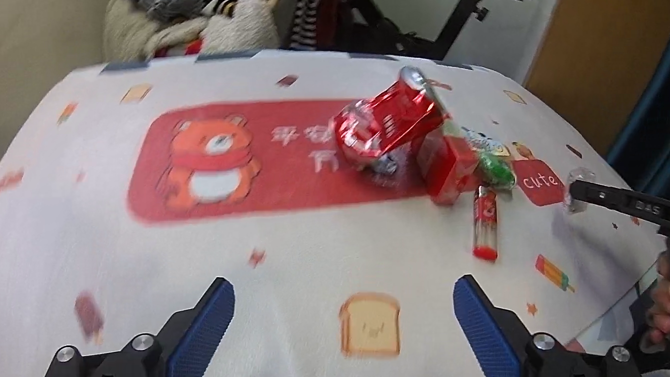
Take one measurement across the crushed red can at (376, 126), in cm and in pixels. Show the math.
Real size ≈ 9.6 cm
Endpoints: (340, 151), (433, 89)
Apparent size = √((433 − 340)² + (151 − 89)²) = 112 px
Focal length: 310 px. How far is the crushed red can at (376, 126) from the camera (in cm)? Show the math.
Distance from the camera = focal length × real size ÷ apparent size = 310 × 9.6 ÷ 112 = 26.6 cm
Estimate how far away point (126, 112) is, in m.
0.315
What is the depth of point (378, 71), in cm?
47.8
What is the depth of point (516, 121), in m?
0.441
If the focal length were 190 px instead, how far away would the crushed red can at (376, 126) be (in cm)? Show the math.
Distance from the camera = focal length × real size ÷ apparent size = 190 × 9.6 ÷ 112 = 16.3 cm
